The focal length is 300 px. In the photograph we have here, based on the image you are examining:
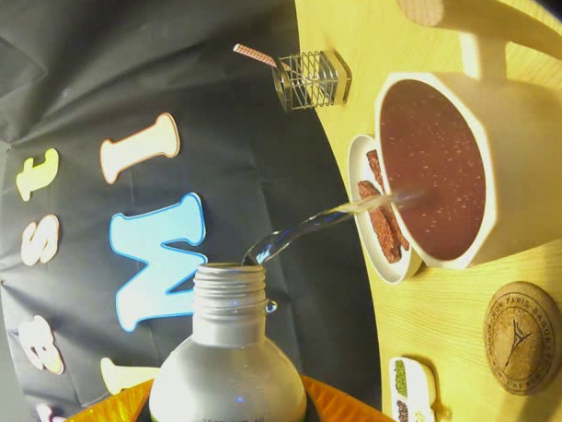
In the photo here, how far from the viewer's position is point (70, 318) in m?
0.669

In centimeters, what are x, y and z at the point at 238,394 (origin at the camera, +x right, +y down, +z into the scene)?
(-1.2, 6.8, 8.0)

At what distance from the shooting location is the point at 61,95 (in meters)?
0.786

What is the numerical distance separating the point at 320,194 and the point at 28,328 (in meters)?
1.079

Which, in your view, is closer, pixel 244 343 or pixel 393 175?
pixel 244 343

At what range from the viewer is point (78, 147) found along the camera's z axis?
2.815 ft

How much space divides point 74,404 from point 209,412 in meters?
1.010

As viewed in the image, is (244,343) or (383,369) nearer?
(244,343)

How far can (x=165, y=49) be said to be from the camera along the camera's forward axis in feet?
2.374

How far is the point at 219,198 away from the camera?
2.258ft

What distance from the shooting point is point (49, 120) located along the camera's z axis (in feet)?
2.874

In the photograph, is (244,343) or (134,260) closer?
(244,343)

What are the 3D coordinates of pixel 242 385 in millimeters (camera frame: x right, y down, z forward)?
(-11, 65, 83)

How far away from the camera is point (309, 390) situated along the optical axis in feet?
0.359

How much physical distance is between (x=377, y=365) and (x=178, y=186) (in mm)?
656

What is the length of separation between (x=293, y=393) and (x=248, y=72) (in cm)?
90.0

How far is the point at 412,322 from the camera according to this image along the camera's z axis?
307mm

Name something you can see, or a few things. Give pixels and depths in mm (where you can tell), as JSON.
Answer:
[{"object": "small white dish", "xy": [362, 158]}, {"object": "silver bottle", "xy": [227, 404], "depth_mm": 77}, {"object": "wire holder", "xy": [314, 80]}, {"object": "round cork coaster", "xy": [523, 337]}, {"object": "wooden table", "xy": [451, 320], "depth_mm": 221}, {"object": "white cup", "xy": [537, 169]}]
